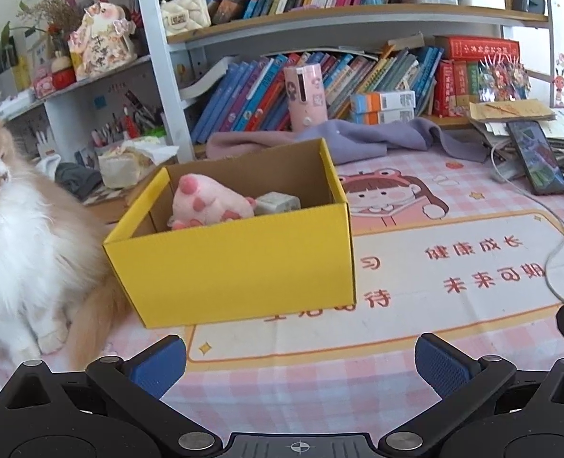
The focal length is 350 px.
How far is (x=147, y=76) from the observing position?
973 mm

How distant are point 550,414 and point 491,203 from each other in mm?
516

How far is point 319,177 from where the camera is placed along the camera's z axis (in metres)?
0.50

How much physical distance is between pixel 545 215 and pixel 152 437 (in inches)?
22.30

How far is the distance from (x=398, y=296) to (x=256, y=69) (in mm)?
659

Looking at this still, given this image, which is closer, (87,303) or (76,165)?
(87,303)

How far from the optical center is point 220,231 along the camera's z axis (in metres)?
0.31

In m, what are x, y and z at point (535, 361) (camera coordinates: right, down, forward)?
(0.229, 0.118, 0.244)

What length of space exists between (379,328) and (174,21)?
74.3 centimetres

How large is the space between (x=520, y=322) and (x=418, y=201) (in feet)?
0.90

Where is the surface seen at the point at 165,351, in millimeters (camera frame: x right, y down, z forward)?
(-42, 43, 116)

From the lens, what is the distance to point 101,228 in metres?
0.45

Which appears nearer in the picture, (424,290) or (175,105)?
(424,290)

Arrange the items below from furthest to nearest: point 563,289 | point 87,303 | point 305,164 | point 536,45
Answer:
point 536,45
point 305,164
point 87,303
point 563,289

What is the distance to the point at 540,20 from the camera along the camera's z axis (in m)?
0.58

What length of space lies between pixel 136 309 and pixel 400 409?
294 millimetres

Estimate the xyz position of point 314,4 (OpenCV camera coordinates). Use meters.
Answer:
(0.064, -0.496, 0.666)

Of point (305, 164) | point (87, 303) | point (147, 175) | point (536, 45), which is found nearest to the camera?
point (87, 303)

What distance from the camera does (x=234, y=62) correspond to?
844mm

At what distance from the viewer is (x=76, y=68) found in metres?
0.74

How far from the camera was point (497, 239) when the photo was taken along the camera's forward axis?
1.325ft

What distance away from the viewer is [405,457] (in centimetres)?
5.1

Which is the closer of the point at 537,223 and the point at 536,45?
the point at 537,223
